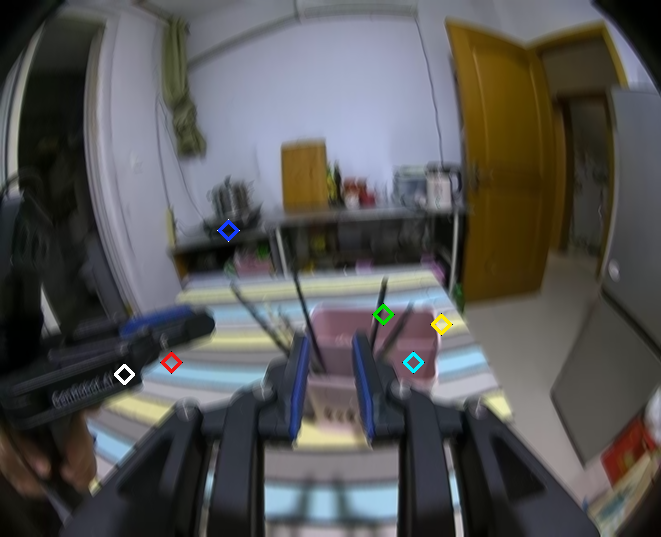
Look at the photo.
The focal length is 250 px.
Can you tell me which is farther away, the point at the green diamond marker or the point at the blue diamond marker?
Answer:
Out of the point at the green diamond marker and the point at the blue diamond marker, the one further from the camera is the point at the blue diamond marker.
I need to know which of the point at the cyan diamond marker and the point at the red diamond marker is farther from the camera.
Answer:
Ranking the point at the cyan diamond marker and the point at the red diamond marker by depth, the farther comes out as the point at the red diamond marker.
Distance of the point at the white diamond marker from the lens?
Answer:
The distance from the camera to the point at the white diamond marker is 3 in.
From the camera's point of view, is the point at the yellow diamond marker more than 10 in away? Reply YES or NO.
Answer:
YES
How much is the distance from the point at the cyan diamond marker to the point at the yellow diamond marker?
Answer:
Measured point to point, the point at the cyan diamond marker and the point at the yellow diamond marker are 9 in apart.
